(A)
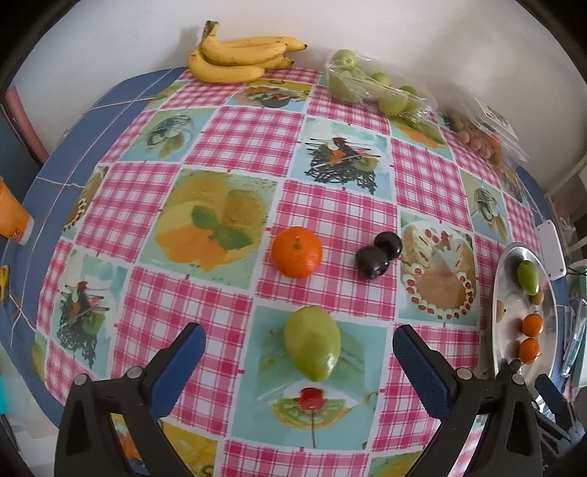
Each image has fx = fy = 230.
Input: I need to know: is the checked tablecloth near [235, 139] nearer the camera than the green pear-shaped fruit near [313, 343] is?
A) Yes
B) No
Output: B
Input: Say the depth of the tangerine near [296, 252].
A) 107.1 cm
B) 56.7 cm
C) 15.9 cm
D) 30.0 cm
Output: C
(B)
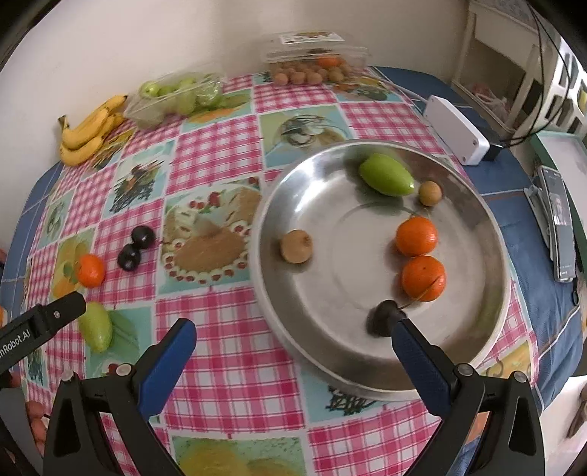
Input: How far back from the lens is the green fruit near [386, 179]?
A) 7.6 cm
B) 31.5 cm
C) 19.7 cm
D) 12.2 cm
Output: C
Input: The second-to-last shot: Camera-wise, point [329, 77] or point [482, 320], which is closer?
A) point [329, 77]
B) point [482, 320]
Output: B
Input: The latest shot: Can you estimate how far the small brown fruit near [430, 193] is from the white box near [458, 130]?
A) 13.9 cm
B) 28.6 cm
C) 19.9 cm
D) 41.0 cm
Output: A
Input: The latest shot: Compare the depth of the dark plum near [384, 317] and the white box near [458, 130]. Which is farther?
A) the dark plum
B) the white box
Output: B
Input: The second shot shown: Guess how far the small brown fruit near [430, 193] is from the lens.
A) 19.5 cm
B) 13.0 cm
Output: A
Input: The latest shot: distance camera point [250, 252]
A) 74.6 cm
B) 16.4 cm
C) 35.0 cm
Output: B
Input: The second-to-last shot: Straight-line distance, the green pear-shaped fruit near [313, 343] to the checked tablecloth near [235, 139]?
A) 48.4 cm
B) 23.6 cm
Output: B
